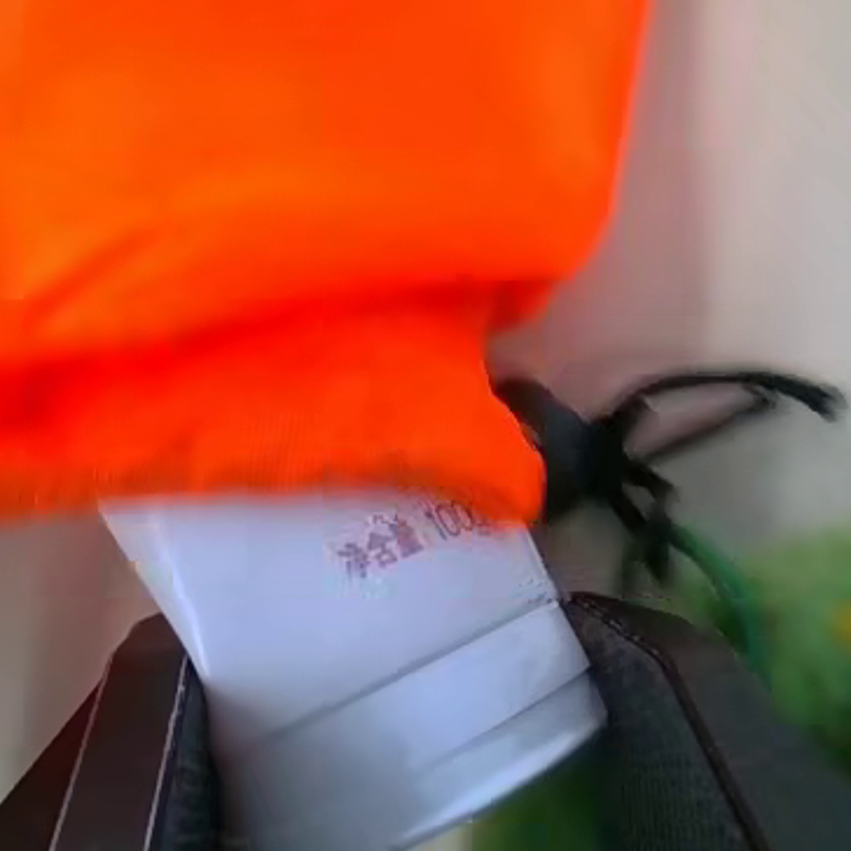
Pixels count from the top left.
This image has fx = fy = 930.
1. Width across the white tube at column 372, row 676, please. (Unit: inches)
~1.3 inches
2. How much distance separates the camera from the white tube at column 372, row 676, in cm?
~7.8 centimetres
